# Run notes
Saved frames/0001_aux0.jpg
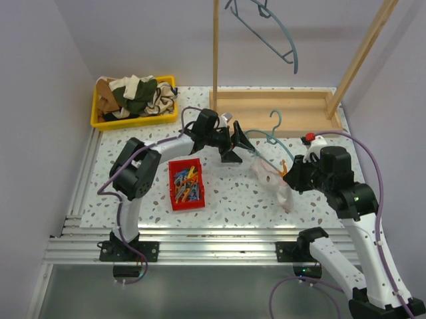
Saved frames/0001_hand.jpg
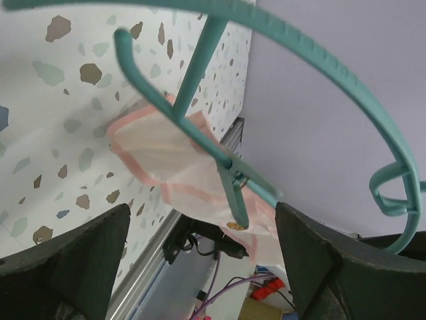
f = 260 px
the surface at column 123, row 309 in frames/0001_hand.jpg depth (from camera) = 37.3 centimeters.
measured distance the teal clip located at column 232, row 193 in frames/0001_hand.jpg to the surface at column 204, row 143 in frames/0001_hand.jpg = 3.6 centimeters.
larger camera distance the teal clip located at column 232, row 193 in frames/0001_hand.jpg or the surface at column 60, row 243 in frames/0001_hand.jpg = The teal clip located at column 232, row 193 in frames/0001_hand.jpg.
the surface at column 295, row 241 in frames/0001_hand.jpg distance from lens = 11.1 centimeters.
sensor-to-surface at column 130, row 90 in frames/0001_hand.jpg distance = 24.2 centimeters.
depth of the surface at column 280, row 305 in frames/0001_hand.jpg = 250.1 centimeters.
